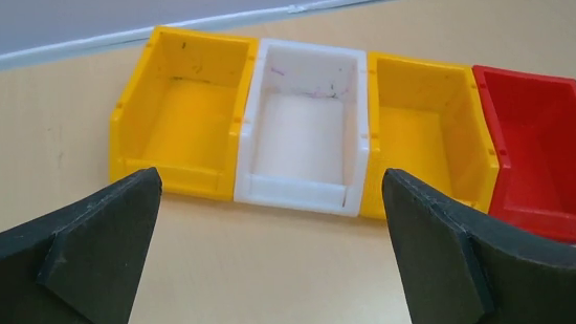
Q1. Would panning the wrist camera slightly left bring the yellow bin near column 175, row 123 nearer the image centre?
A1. yes

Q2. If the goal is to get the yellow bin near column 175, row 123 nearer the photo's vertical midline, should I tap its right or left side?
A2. left

